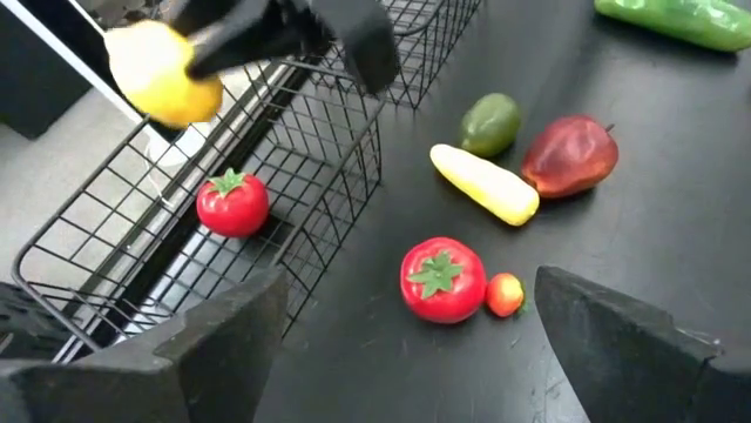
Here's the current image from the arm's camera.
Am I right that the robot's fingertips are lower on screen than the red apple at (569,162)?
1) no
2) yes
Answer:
2
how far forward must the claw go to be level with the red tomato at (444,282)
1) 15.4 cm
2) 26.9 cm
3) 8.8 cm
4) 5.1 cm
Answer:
1
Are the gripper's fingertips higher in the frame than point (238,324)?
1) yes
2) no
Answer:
1
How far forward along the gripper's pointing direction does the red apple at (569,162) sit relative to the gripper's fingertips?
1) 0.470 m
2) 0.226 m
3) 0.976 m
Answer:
2
